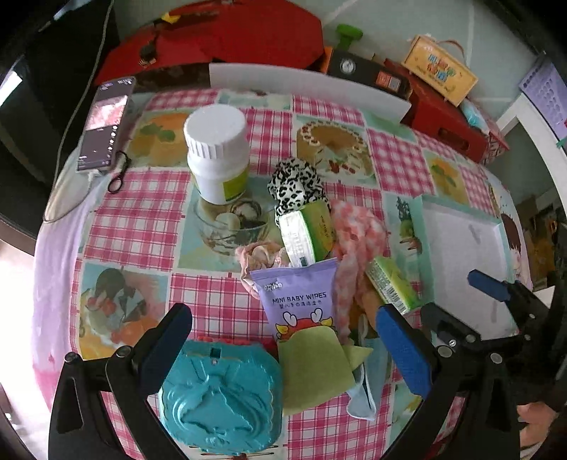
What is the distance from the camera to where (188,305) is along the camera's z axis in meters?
0.192

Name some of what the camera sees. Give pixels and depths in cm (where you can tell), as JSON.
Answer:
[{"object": "purple baby wipes pack", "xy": [301, 301], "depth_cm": 15.3}, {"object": "phone", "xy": [103, 127]}, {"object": "white bottle", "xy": [216, 152], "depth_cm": 14.6}, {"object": "teal moulded lid", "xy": [220, 396], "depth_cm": 9.9}, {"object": "green cloth", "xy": [312, 368], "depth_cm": 14.7}, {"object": "leopard scrunchie", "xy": [294, 184], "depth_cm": 20.5}]

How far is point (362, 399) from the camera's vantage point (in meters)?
0.139

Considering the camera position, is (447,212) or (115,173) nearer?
(115,173)

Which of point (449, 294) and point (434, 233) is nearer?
point (449, 294)

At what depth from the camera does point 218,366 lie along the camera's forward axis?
10.7 centimetres

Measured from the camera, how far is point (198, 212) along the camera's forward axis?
0.736 ft

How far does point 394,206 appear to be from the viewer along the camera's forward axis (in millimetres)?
265

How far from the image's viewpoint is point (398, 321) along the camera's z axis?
0.086 m

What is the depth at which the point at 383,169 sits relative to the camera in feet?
0.927

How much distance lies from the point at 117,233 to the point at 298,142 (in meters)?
0.257

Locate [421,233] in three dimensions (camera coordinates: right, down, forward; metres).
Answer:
(0.175, -0.012, 0.234)

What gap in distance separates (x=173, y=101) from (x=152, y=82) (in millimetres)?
266

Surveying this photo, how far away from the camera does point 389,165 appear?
288 millimetres

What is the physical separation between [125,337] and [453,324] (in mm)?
283

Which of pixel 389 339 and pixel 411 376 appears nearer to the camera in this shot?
pixel 411 376

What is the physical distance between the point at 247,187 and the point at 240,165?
0.067 meters

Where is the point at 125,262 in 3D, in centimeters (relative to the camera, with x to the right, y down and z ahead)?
(-16.9, 2.0, 19.0)
